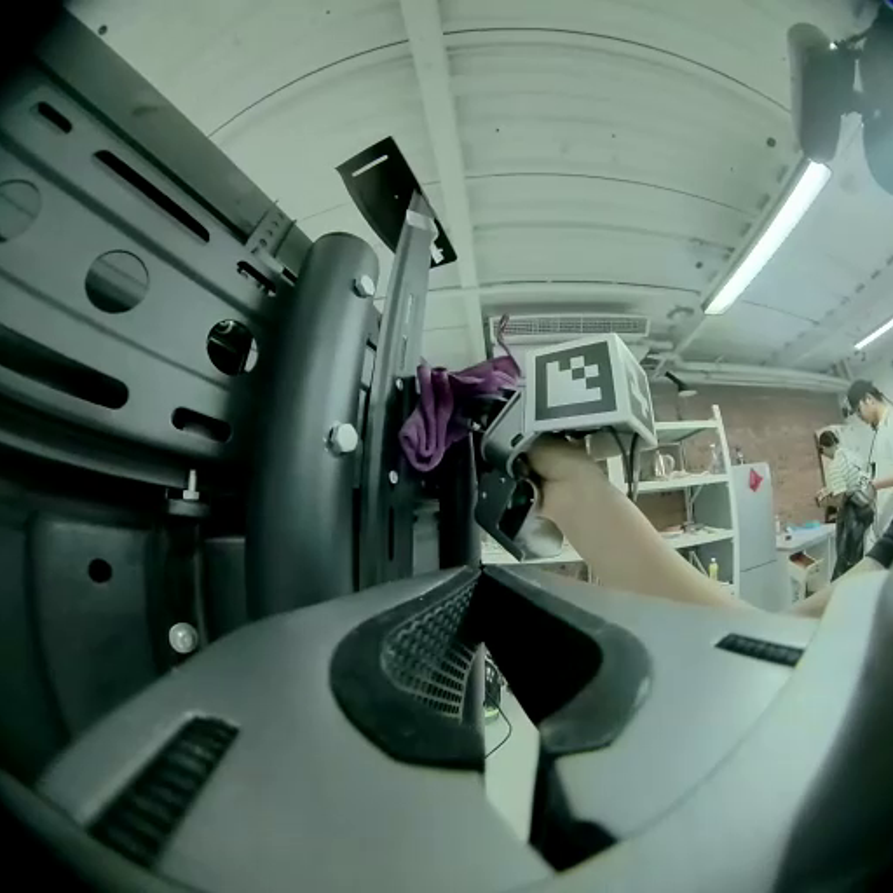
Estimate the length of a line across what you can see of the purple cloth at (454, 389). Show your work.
Real span ≈ 11.1 cm
Opposite edges: (400, 442), (484, 361)
Apparent span = √((484 − 400)² + (442 − 361)²) = 117 px
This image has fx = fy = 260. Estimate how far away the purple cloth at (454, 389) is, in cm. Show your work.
Depth = focal length × real span / apparent span = 260 × 11.1 / 117 = 24.7 cm
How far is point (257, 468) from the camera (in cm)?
10.1
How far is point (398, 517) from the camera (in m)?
0.22
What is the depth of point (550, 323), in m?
1.89
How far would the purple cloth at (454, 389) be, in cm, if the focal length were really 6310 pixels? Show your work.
Depth = focal length × real span / apparent span = 6310 × 11.1 / 117 = 598.6 cm
